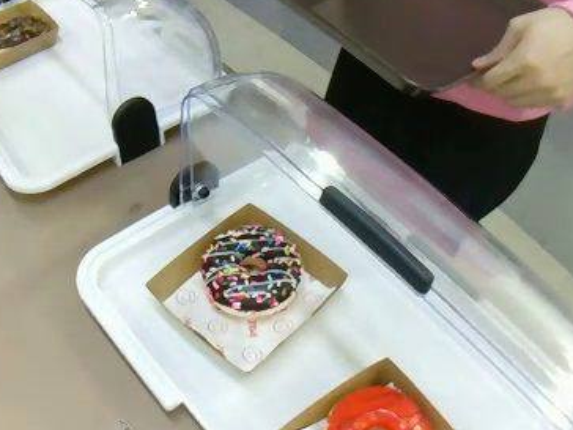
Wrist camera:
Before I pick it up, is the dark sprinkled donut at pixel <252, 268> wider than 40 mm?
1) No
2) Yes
2
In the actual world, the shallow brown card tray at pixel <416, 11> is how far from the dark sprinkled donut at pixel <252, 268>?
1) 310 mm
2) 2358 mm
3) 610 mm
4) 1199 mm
1
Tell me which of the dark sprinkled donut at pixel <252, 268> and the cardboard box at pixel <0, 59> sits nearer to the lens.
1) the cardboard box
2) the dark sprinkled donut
2
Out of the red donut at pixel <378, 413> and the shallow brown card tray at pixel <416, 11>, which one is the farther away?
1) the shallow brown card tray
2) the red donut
1
